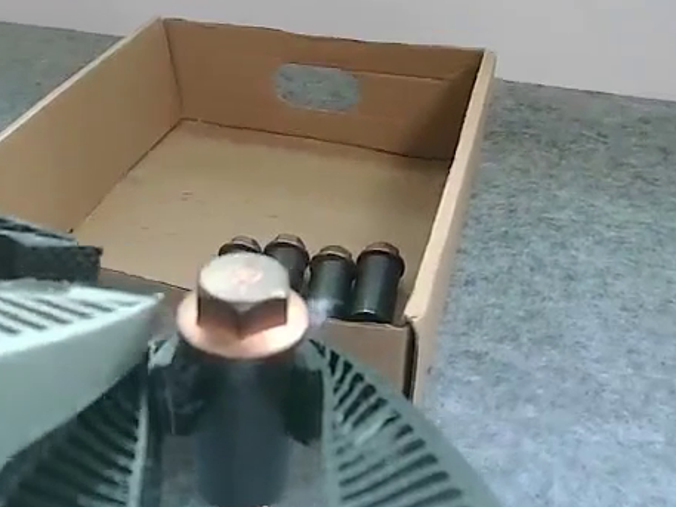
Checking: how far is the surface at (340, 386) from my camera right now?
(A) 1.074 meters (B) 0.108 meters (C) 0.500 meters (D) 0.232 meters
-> B
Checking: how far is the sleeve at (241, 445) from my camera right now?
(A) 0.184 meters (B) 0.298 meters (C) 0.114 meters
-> C
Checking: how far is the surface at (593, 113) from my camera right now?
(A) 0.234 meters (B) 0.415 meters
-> B
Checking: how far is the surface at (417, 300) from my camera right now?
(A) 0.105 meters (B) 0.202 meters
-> B
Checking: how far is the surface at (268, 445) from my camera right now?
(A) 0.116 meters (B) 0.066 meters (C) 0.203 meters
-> A
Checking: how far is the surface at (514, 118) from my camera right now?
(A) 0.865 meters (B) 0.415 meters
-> B
